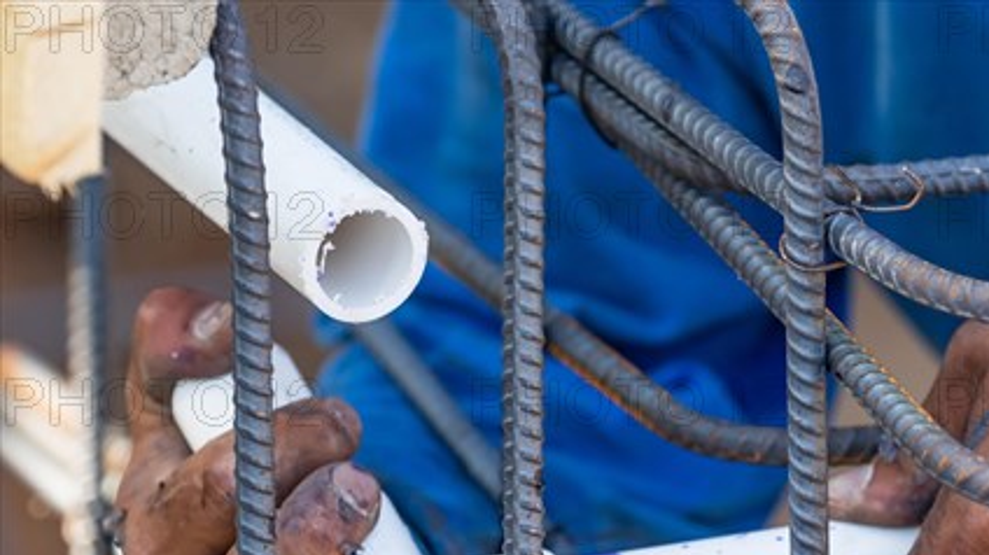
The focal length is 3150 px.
width check, the open pipe end vs 5.2 cm: is it wider
(Y/N)
N.
what is distance of the open pipe end to the camera
Give it in centimeters. Round it.
Roughly 64 cm.
